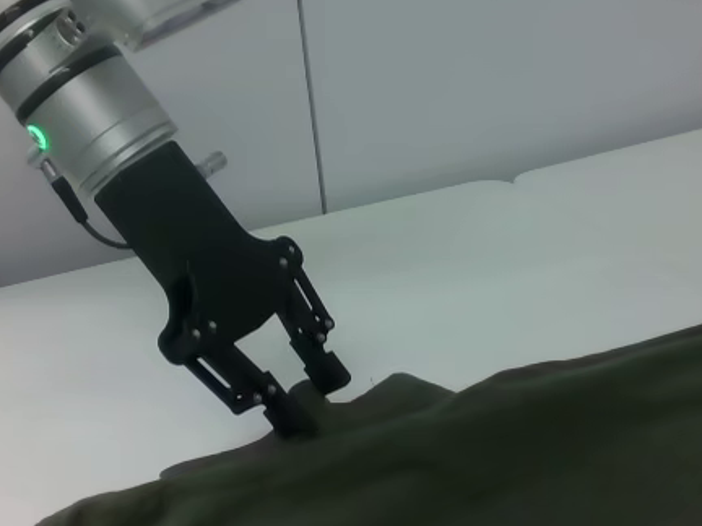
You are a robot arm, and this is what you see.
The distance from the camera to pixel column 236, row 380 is 48.4 cm.
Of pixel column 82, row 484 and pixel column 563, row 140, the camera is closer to pixel column 82, row 484.
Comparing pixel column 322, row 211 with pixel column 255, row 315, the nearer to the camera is pixel column 255, row 315.
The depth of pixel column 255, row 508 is 43.4 cm.
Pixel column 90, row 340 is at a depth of 65.6 cm.
